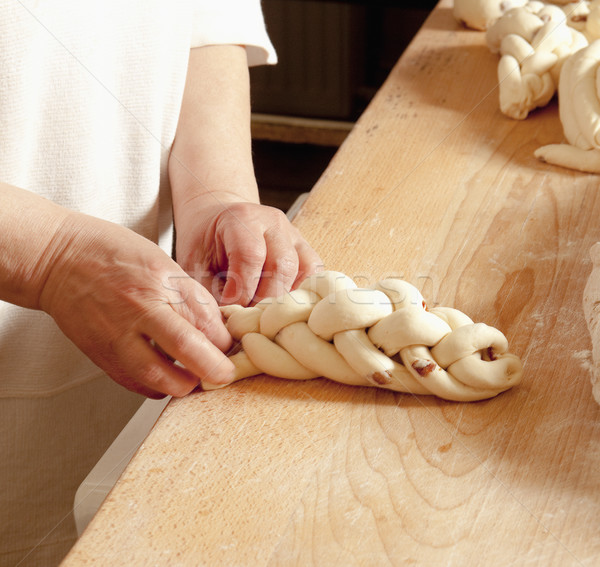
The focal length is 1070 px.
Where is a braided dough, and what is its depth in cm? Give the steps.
Location: (371, 340)
Edges: (227, 322), (521, 364)
Size in pixels = sqrt((521 - 227)**2 + (364 - 322)**2) = 297 px
Physical size ~ 23.0 cm
Depth = focal length * physical size / size in pixels = 1070 * 23.0 / 297 = 82.9 cm
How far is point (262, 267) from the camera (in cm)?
91.6
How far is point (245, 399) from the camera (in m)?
0.83
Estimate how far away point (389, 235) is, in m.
0.99
